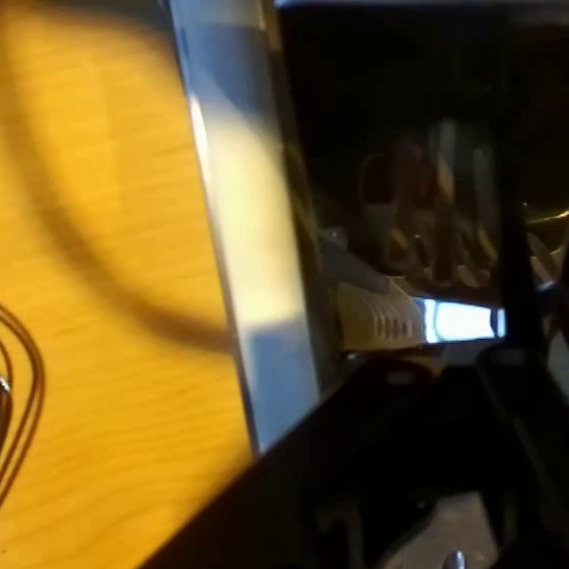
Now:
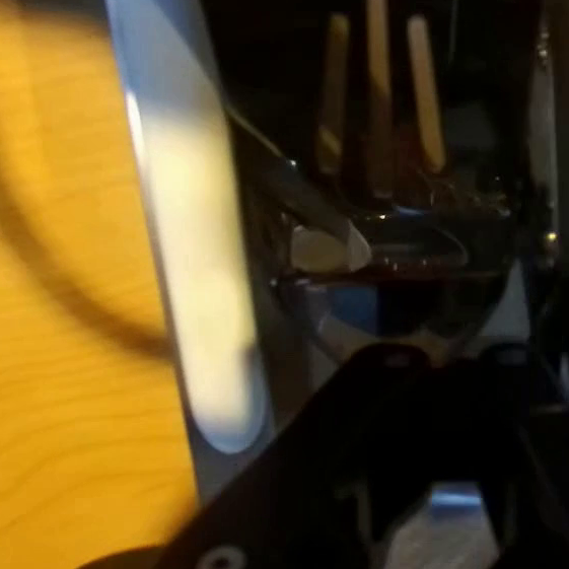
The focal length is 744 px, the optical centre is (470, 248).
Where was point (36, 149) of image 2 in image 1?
[122, 247]
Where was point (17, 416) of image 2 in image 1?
[100, 477]
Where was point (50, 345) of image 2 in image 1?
[130, 414]
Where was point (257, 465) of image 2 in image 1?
on the gripper
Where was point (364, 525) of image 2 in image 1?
on the gripper
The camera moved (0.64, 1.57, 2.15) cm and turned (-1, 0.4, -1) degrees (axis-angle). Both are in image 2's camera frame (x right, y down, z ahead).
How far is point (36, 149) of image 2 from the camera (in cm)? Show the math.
In image 1: (122, 247)
Lens distortion: small
Corrected for the turn = (122, 247) rotated by (1, -0.4, 1) degrees = (116, 228)
Parallax in x = 116 - 36 = 80 px
Pixels from centre = 116 - 470 = -354 px
Depth = (focal length * move right - pixels from centre * move ahead) / parallax = (744 * 0.64 - (-354) * 2.15) / 80 = (476.16 - (-761.1)) / 80 = 1237.26 / 80 = 15.5 cm
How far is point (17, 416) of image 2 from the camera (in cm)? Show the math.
In image 1: (100, 477)
Lens distortion: small
Corrected for the turn = (100, 477) rotated by (1, -0.4, 1) degrees = (92, 457)
Parallax in x = 92 - 17 = 75 px
Pixels from centre = 92 - 470 = -378 px
Depth = (focal length * move right - pixels from centre * move ahead) / parallax = (744 * 0.64 - (-378) * 2.15) / 75 = (476.16 - (-812.7)) / 75 = 1288.86 / 75 = 17.2 cm
